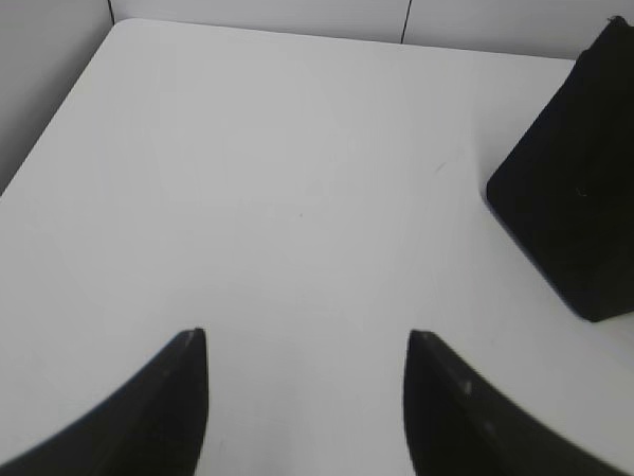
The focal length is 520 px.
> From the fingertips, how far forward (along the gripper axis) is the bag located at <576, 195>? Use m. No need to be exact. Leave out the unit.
0.28
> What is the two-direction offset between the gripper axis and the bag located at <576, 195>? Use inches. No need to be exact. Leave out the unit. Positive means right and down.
[8, 2]
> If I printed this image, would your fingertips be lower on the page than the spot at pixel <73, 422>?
no
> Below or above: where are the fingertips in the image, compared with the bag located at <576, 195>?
below
